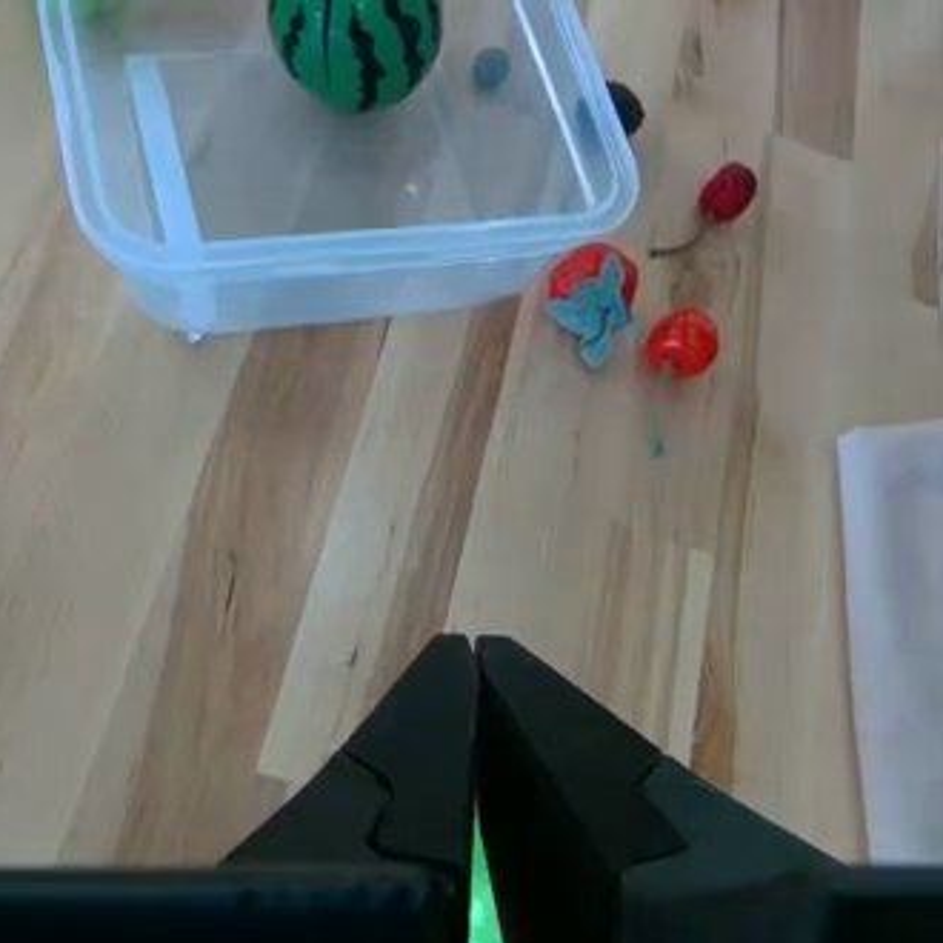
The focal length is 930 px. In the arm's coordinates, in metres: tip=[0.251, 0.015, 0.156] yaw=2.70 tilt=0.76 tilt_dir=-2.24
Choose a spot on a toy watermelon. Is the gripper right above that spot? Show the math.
Toy watermelon: pixel (355, 44)
Going straight down, the gripper lands at: (320, 811)
Offset right in the picture ≈ -0.001 m
Offset up in the picture ≈ 0.243 m
Picture right, in the arm's axes = (cos(yaw), sin(yaw)) = (cos(2.70), sin(2.70)) = (-0.904, 0.427)
Picture up, in the arm's axes = (-sin(yaw), cos(yaw)) = (-0.427, -0.904)
Move = offset right × picture right + offset up × picture up = -0.001 × (-0.904, 0.427) + 0.243 × (-0.427, -0.904) = (-0.103, -0.220) m
Target = tip + move = (0.251, 0.015) + (-0.103, -0.220) = (0.148, -0.205) m
Length of the move = √((-0.103)² + (-0.220)²) = 0.243 m
Lined up (within 0.02 m)? 0.243 ≥ 0.02, so no
